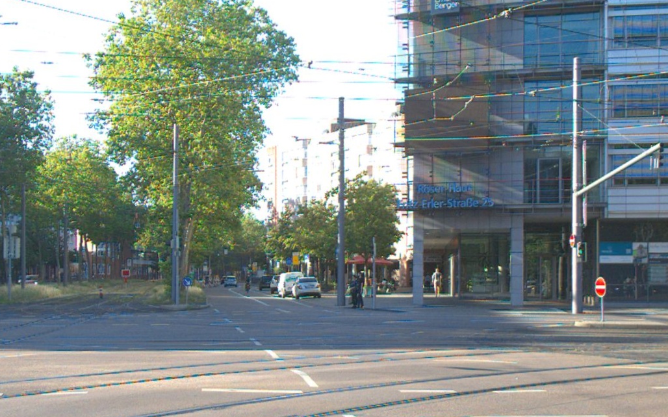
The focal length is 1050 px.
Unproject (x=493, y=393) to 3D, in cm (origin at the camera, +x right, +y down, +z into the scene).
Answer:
(220, 243, 1452)

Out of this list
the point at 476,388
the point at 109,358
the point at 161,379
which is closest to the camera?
the point at 476,388

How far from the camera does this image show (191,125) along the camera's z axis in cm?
5626

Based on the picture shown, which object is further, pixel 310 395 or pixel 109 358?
pixel 109 358

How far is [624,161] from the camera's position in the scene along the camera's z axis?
5274 cm

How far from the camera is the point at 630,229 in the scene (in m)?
54.7

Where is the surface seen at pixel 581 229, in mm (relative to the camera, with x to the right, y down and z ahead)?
(11791, 978, 50671)

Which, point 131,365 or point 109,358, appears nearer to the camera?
point 131,365

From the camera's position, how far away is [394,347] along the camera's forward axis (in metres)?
23.8

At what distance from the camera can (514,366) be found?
18.7 metres

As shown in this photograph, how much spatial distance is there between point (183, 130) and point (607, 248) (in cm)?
2368

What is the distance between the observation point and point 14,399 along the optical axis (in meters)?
13.4

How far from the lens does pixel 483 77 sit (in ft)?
180

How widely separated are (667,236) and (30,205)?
42.5 meters

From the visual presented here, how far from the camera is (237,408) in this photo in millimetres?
12487

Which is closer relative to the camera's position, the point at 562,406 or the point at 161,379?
the point at 562,406

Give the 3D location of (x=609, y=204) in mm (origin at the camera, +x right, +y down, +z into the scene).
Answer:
(13604, -160, 52673)

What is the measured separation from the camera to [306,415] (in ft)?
39.7

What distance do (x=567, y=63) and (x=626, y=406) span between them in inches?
1680

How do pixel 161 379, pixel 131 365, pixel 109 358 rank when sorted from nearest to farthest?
pixel 161 379, pixel 131 365, pixel 109 358

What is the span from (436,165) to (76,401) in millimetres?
44680

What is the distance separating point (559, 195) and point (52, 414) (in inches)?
1791

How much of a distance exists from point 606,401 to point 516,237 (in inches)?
1652
